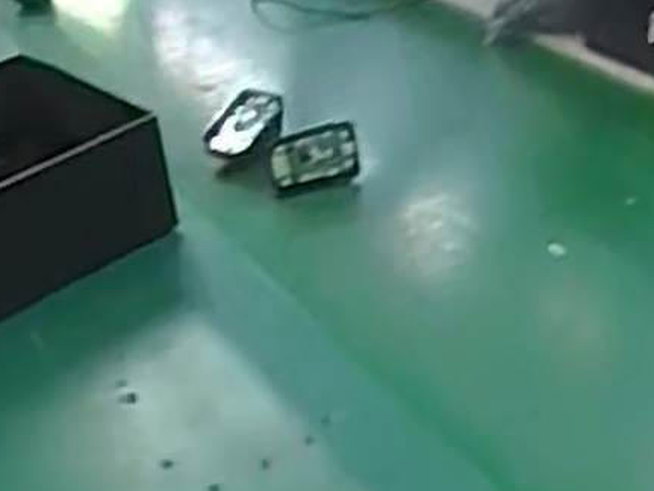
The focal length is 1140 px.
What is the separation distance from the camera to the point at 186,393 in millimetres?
636

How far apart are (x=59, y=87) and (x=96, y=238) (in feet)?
0.42

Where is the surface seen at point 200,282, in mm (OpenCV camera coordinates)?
(-85, 26, 765)

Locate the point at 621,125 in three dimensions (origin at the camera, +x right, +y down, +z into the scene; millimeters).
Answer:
(253, -102, 992)

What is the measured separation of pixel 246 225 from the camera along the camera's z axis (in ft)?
2.75

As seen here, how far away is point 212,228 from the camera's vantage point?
814 millimetres

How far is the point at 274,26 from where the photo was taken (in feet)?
4.25

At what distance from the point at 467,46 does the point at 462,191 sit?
0.488 ft

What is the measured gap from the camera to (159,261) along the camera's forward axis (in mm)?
778

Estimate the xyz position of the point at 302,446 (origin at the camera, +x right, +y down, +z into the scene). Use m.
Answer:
(-0.013, 0.105, 0.588)

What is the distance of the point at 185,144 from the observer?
898mm

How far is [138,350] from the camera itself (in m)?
0.69

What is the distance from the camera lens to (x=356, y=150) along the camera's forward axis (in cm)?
87.0

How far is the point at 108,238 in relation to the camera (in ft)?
2.56
